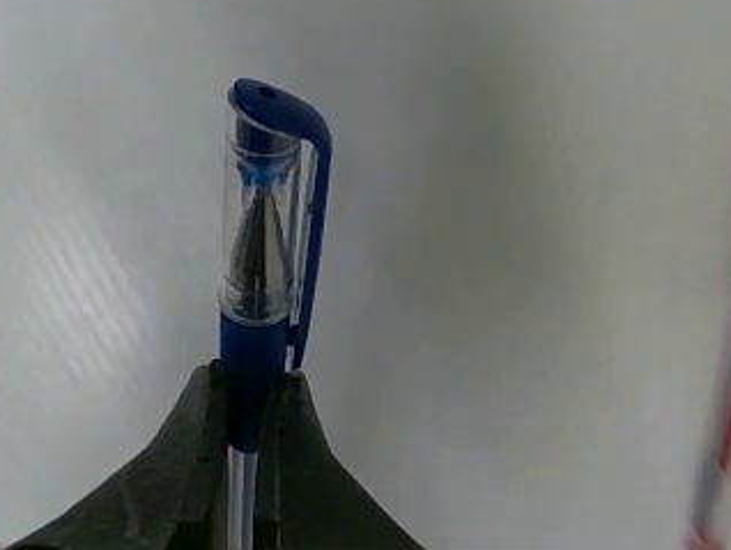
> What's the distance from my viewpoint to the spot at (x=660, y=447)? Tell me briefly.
Somewhere near 9.2 in.
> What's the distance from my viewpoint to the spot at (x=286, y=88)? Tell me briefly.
Somewhere near 7.2 in.
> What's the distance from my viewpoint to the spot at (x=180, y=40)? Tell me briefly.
Somewhere near 7.0 in.
